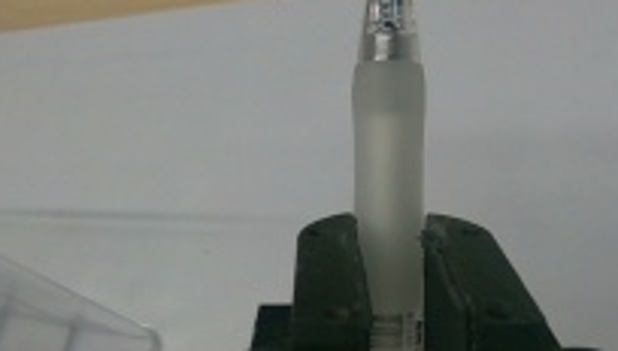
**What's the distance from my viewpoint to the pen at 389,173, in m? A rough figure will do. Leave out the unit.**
0.08

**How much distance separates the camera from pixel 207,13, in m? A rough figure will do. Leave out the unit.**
0.31

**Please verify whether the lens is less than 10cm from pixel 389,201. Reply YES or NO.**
YES

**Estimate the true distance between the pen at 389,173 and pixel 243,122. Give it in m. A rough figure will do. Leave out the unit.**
0.19

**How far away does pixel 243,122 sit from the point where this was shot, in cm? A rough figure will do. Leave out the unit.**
27

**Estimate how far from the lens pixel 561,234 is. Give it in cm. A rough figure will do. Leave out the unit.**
19

